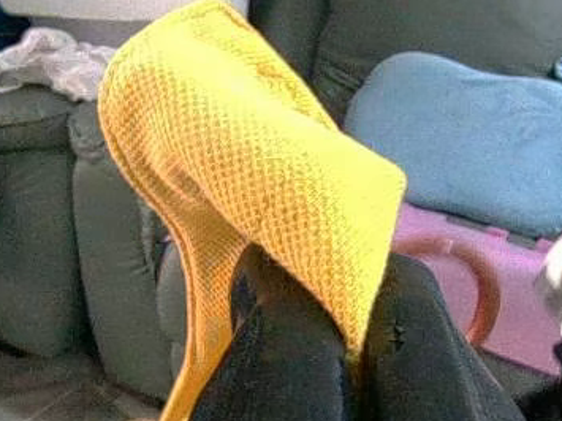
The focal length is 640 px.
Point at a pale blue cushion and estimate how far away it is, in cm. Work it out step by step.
Position in the image: (494, 149)
Edges: (455, 214), (492, 75)
Size in pixels = √((492 − 455)² + (214 − 75)²) = 144 px
Actual size ≈ 25.9 cm
Distance from the camera = focal length × actual size ÷ size in pixels = 640 × 25.9 ÷ 144 = 115.1 cm
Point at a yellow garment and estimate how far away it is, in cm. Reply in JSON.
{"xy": [220, 136], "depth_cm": 7.6}
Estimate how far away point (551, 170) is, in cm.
108.7
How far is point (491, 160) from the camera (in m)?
1.102
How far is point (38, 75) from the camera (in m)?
0.973
